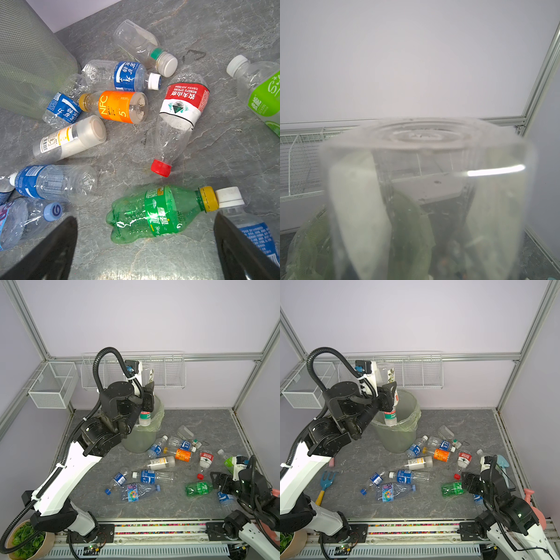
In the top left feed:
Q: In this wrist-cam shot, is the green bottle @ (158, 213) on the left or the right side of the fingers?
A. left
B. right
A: B
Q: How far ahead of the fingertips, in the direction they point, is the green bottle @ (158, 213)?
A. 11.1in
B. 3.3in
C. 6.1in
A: B
